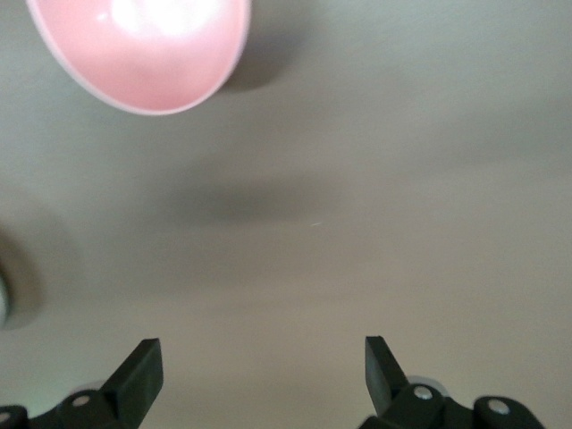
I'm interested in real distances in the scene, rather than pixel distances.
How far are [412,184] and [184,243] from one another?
233 mm

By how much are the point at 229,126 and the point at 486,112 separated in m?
0.209

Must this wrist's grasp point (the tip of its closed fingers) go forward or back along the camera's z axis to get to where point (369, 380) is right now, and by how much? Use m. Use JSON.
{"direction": "back", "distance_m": 0.021}

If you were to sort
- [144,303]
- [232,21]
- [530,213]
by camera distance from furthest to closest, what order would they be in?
1. [144,303]
2. [530,213]
3. [232,21]

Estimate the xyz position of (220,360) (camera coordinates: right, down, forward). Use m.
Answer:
(-0.088, 0.188, 0.448)

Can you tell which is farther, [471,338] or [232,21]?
[471,338]

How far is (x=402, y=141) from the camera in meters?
0.289

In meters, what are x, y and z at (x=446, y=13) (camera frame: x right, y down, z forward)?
(0.112, -0.143, 0.243)

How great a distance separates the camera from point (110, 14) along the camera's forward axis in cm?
24.9

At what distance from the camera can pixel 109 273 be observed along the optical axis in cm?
39.4

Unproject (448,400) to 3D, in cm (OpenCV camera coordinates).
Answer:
(4.9, 5.6, 10.4)

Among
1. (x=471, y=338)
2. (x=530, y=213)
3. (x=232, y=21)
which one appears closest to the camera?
(x=232, y=21)

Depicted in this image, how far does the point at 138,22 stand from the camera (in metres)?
0.255

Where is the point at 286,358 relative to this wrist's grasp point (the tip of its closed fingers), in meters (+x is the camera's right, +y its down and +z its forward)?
(0.009, 0.120, 0.269)

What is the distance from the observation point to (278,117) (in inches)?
11.43

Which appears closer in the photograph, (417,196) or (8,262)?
(417,196)

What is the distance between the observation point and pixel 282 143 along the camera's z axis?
11.84 inches

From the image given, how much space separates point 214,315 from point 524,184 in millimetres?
345

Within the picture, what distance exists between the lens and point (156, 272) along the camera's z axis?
15.21 inches

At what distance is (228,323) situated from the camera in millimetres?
414

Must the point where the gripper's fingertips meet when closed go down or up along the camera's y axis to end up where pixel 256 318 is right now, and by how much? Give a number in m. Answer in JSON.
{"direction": "down", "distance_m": 0.061}

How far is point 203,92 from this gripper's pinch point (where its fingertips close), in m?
0.171

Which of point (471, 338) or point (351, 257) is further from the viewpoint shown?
point (471, 338)

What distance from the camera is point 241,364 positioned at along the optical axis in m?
0.447

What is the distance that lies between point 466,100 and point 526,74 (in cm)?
4.4

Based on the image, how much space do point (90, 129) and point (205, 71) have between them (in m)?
0.134

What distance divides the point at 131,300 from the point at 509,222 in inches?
16.27
